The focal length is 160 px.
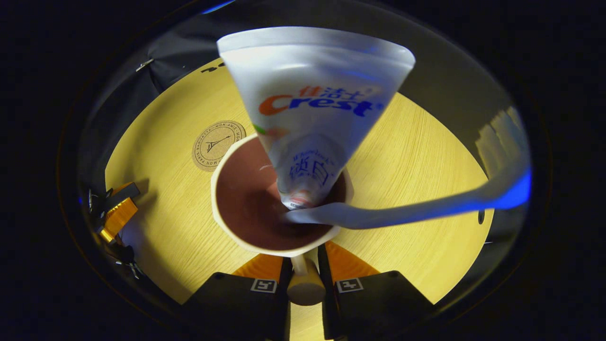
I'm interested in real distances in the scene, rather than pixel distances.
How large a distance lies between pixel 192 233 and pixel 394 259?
0.27m

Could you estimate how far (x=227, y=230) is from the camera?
7.3cm

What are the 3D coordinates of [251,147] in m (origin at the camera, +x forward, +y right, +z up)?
(0.098, -0.035, 0.021)

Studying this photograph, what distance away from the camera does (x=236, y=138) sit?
0.20 m

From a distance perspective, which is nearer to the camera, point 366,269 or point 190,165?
point 366,269

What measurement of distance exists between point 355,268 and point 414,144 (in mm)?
220

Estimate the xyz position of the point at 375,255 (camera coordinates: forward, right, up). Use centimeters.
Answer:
(14.3, 8.6, -11.0)

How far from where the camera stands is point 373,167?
0.589ft

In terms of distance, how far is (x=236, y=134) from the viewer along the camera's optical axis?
20.3 cm

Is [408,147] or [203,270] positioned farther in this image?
[408,147]

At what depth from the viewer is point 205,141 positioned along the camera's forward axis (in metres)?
0.20

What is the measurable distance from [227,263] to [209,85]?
41.7cm

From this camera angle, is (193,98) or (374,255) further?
(193,98)

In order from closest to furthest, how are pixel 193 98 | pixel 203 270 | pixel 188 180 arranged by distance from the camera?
1. pixel 203 270
2. pixel 188 180
3. pixel 193 98

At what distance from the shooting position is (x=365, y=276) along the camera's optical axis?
64 millimetres

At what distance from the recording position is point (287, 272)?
0.278ft

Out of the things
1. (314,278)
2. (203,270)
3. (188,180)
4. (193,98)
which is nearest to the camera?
(314,278)

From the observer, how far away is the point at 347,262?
0.09m

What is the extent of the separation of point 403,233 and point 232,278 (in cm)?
19.1

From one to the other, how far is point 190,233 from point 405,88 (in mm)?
474

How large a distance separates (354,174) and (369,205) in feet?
0.15

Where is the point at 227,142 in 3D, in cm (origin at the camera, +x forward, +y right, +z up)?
(19.9, -10.8, 5.3)

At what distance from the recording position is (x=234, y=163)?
0.10 metres
